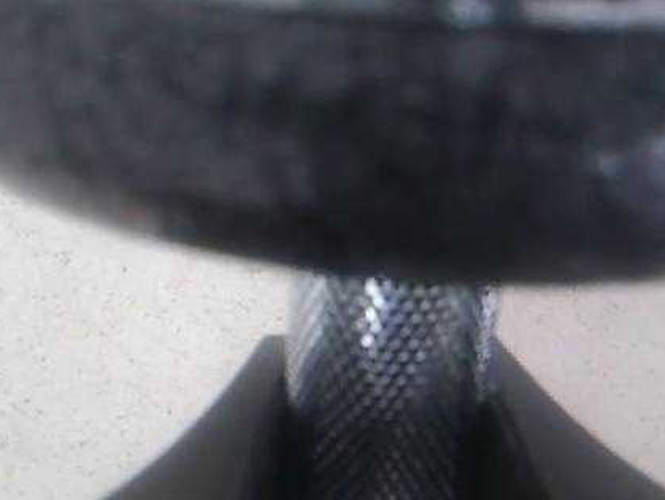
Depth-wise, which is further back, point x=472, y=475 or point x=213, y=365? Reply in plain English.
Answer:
Point x=213, y=365 is farther.
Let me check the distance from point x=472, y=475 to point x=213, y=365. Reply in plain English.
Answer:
I get 10.9 centimeters.
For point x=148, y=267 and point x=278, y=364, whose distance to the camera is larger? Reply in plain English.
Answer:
The more distant is point x=148, y=267.
